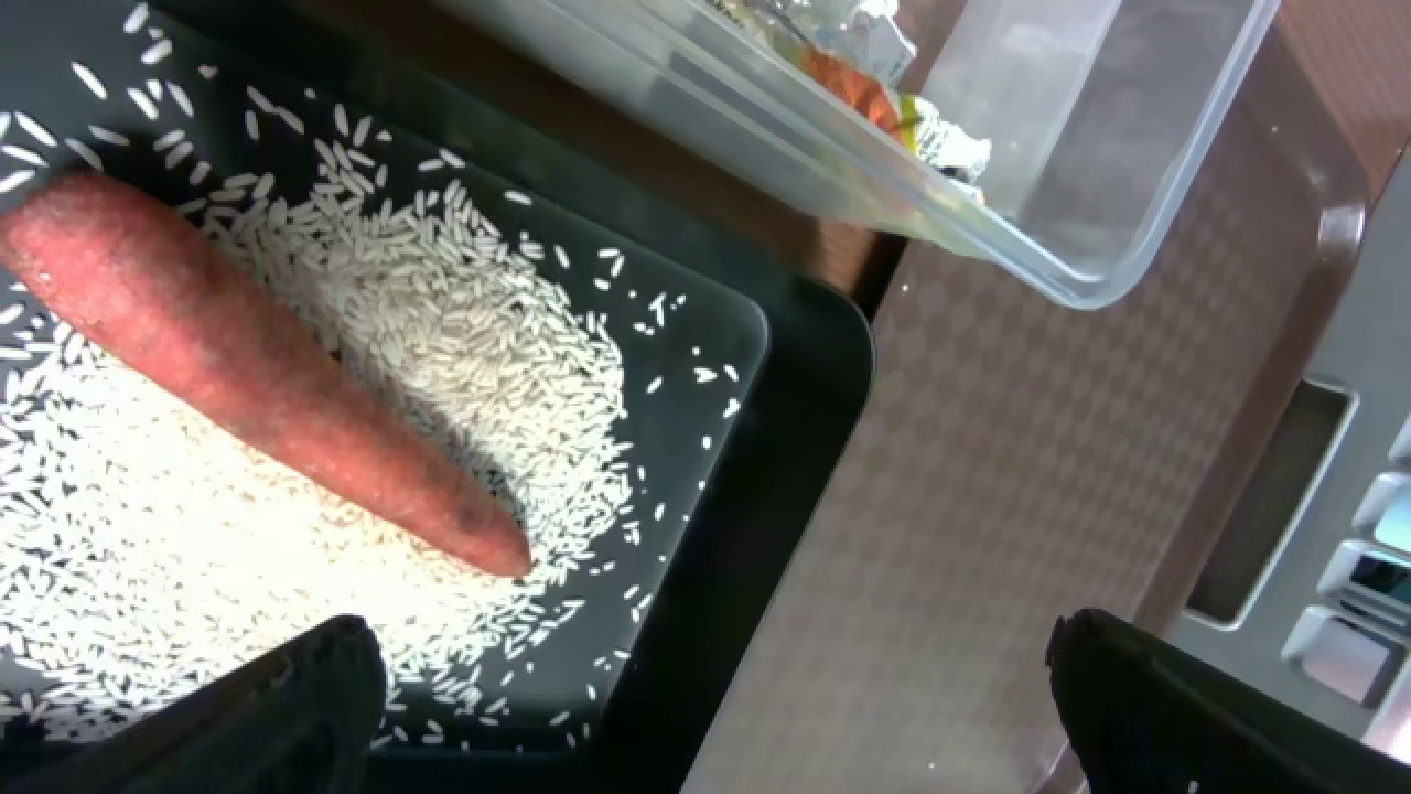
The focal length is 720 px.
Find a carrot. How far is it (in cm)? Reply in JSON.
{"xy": [104, 252], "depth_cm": 12.5}
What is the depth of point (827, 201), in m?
0.205
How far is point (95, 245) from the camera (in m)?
0.124
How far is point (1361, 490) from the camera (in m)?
0.376
